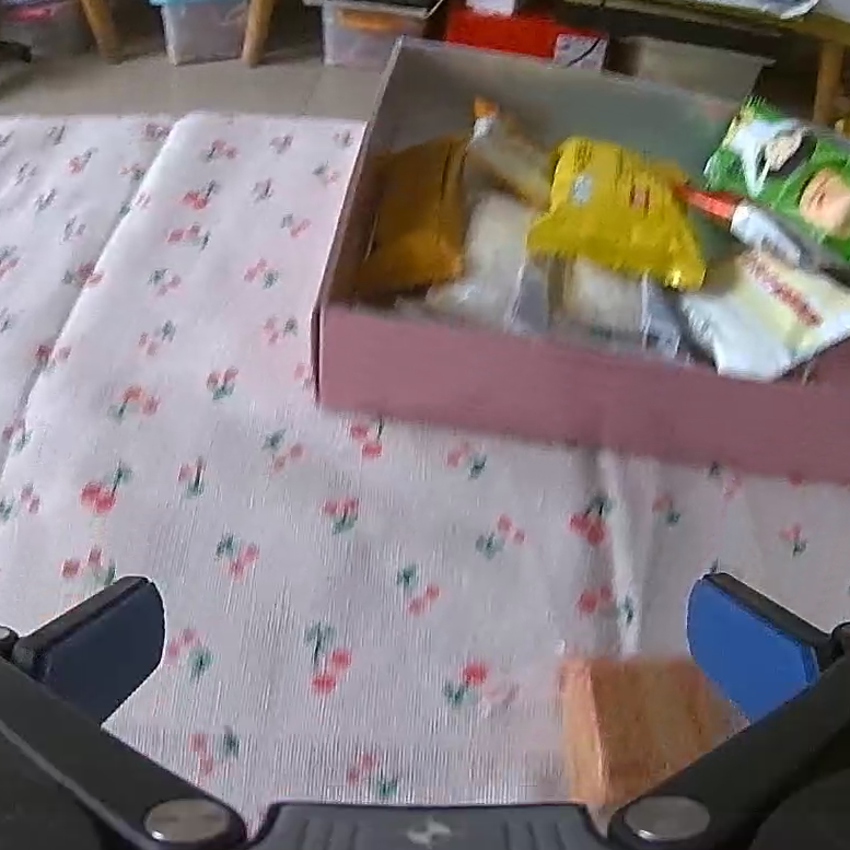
[request] Tell me if the yellow packet at pixel (617,213) would slide into a 75 mm opening without touching the sides.
[reply] Yep
[request] Work out how far the cherry-print cloth at pixel (15,372) is from the camera's viewpoint.
[reply] 270 mm
[request] Any idea how far the green cookie packet at pixel (836,189) is from the yellow packet at pixel (617,213)?
[reply] 97 mm
